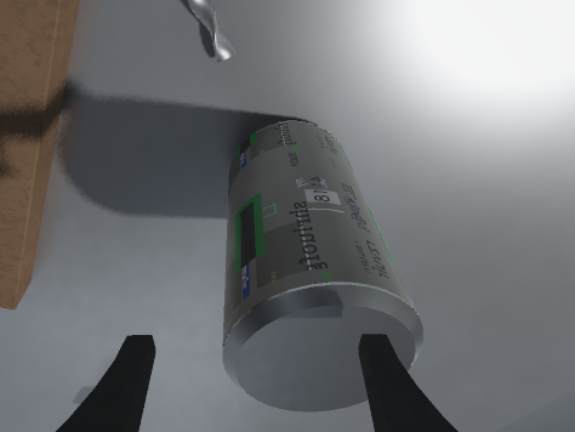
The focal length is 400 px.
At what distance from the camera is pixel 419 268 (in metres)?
0.282

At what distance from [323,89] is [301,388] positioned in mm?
138

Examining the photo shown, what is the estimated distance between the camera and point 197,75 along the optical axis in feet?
0.623

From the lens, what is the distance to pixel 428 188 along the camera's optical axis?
242mm

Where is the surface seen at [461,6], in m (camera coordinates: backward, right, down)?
(-0.185, 0.077, -0.093)

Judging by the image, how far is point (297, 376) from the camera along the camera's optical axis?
131mm

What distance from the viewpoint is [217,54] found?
0.584 ft

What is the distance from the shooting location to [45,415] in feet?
1.145

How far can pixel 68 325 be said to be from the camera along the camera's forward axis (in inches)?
11.12

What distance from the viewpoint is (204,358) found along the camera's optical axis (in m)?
0.320

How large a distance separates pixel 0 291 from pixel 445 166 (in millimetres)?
266

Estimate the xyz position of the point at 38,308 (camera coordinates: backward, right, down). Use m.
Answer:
(-0.270, -0.173, 0.064)

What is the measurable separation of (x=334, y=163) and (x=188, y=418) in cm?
31.3

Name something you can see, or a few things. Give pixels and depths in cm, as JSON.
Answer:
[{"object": "can", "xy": [306, 273], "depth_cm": 11.6}]

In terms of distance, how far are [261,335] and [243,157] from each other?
10.2 cm
